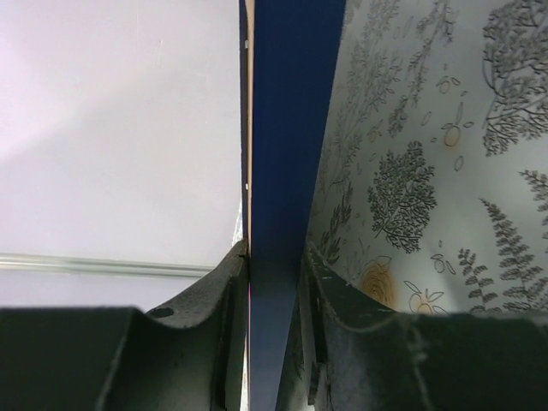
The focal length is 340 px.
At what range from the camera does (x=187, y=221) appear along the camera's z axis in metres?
0.858

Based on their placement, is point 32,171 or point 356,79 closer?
point 356,79

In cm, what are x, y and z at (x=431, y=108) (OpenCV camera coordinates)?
(7.4, -4.8, 16.3)

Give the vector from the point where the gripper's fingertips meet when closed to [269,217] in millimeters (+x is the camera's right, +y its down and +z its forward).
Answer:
(-1, -16, -38)

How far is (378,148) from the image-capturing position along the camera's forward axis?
20.7 centimetres

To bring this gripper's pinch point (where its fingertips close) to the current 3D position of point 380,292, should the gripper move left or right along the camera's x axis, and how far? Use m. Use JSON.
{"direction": "right", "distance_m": 0.059}

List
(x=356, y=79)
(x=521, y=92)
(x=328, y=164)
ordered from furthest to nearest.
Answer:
1. (x=328, y=164)
2. (x=356, y=79)
3. (x=521, y=92)

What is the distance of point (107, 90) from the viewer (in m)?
0.633

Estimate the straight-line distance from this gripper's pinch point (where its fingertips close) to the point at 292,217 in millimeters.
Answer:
41

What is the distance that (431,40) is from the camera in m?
0.168

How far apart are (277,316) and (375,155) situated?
12.0cm

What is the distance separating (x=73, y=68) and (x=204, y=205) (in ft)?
1.267

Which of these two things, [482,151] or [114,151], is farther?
[114,151]

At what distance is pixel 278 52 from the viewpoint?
0.078 meters

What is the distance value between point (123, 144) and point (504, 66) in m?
0.718

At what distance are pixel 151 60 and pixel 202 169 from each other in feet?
0.805

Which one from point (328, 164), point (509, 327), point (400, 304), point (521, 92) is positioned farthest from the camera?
point (328, 164)

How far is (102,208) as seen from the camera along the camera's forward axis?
80.7 cm

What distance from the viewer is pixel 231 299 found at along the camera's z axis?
0.278 ft

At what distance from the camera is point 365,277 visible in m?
0.208

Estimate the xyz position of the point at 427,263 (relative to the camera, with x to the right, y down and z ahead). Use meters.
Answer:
(0.069, 0.026, 0.154)

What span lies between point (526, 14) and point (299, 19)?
9.8cm

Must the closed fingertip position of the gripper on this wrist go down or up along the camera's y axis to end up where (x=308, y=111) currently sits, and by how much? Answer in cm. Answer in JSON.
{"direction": "up", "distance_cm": 4.5}

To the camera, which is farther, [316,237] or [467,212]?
[316,237]

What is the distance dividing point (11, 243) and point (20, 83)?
453 millimetres

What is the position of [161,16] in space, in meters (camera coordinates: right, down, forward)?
(-0.200, -0.322, 0.564)

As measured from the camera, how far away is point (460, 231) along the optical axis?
5.40 inches
